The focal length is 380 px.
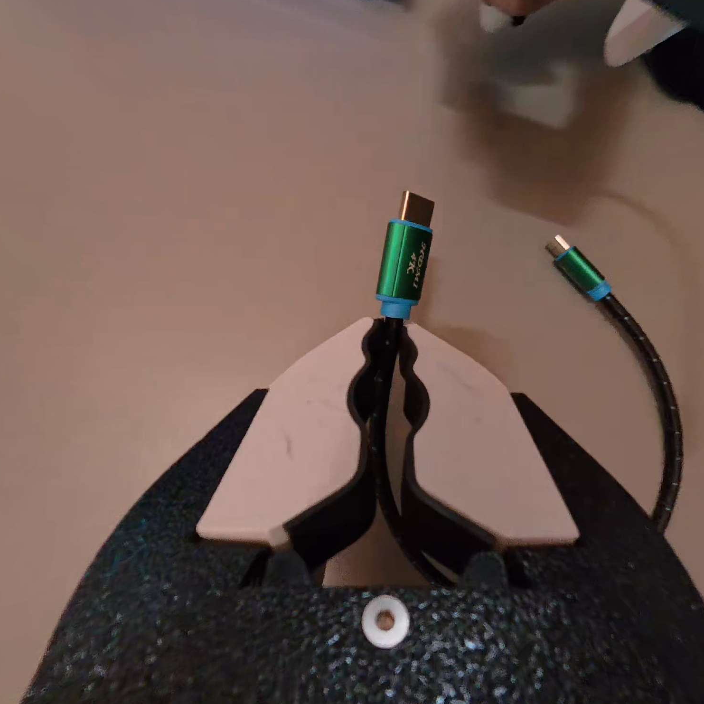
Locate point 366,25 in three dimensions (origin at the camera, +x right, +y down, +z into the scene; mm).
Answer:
(11, -195, 233)

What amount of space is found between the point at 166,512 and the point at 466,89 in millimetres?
266

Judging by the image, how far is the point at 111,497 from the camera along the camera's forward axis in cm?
18.6

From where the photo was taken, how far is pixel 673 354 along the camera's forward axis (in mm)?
208

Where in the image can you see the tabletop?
(130,199)

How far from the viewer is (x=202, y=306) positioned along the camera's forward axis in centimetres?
20.2

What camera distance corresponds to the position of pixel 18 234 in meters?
0.204

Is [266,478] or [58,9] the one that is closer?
[266,478]

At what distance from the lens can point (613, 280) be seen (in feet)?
0.701

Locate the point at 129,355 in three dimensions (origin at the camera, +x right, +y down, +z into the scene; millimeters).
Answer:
(-105, 2, 197)

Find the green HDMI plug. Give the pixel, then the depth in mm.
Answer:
(404, 266), 130 mm

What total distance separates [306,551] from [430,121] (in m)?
0.239

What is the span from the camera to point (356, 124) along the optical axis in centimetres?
22.2

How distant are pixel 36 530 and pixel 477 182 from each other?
28.0 cm

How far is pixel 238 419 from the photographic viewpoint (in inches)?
3.47

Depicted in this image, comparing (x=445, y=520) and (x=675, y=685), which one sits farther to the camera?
(x=445, y=520)

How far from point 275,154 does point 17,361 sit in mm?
161

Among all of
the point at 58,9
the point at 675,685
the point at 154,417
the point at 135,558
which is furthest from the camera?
the point at 58,9

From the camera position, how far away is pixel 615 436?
0.199 m
